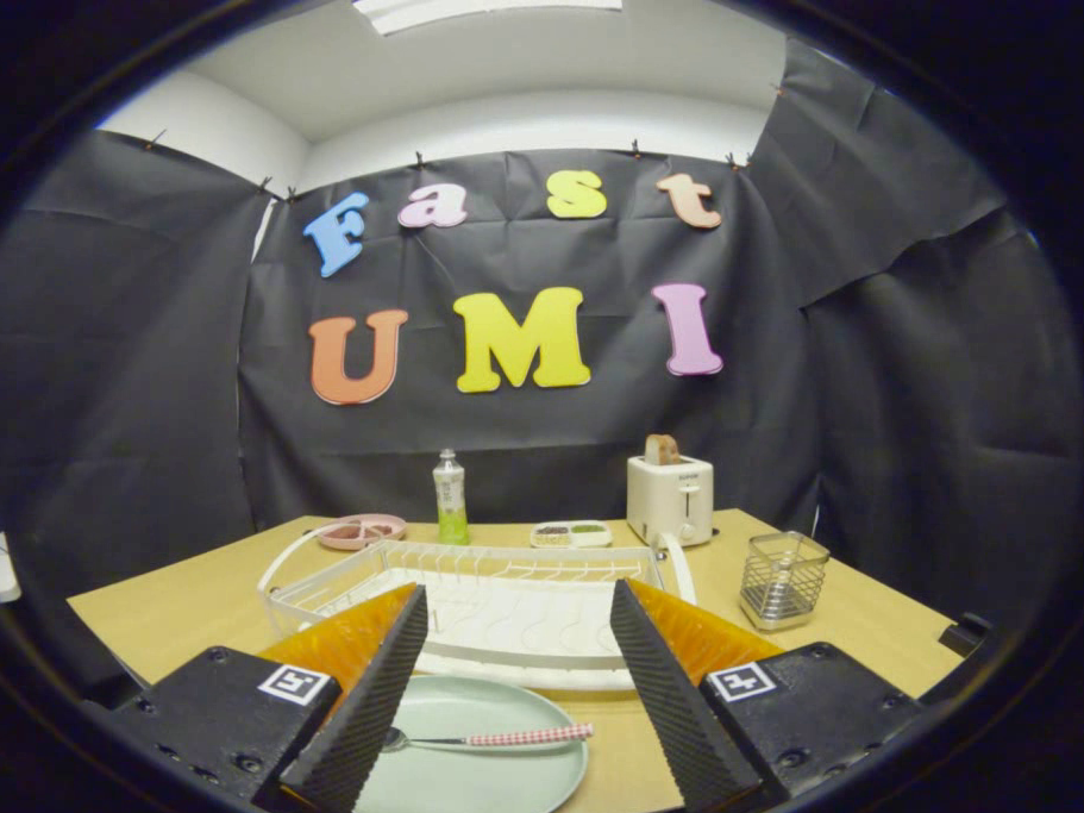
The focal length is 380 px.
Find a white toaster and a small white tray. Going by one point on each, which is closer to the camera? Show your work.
White toaster: at (670, 499), depth ≈ 61.3 cm
Small white tray: at (571, 535), depth ≈ 73.6 cm
Compare the depths: 61.3 < 73.6
Answer: white toaster
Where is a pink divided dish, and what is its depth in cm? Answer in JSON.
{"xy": [358, 530], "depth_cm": 79.0}
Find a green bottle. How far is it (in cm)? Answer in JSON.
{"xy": [449, 499], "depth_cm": 72.7}
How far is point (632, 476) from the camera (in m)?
0.776
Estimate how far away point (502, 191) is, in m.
1.001
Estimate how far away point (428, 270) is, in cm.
100.6
